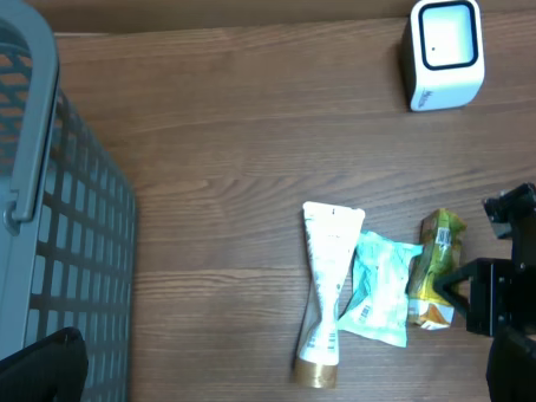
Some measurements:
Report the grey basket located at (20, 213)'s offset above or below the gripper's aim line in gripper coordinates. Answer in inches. Move 1.1 in down.
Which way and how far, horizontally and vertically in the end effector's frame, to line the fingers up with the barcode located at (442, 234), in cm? You'd move 18.5 cm right and 14.2 cm down.
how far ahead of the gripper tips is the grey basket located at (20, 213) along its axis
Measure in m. About 0.133 m, forward only.
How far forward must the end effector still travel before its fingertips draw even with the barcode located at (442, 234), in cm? 31.4 cm more.
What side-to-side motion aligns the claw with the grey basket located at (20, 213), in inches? Maybe 6.1 in left.
